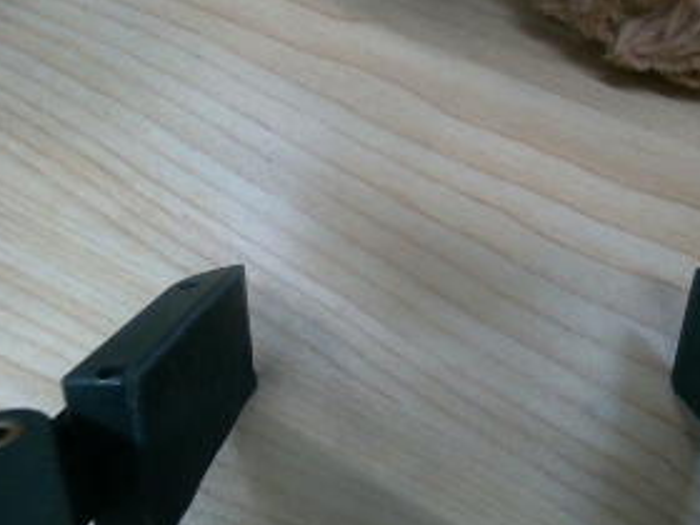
Give the 3D distance separating the spot at (386, 101) and the spot at (543, 228). Use cm.
=> 5.1cm
If I'm looking through this camera, how far away is the spot at (176, 93) (cm)?
=> 14.4cm
Give me the depth of the spot at (136, 113). Use cm.
=> 14.2cm
How much distance separates the camera from the spot at (516, 523) (cm)?
=> 9.0cm
Work out how far the spot at (386, 101) is from the camera's viewpoint. Use cm.
=> 13.7cm
How far is the spot at (543, 228) from where the picture was taken (cm)?
=> 11.6cm
Say the depth of the spot at (216, 91). Use cm.
=> 14.4cm
How far away does the spot at (456, 8) sit from the point where this was shot (cm)?
=> 15.1cm
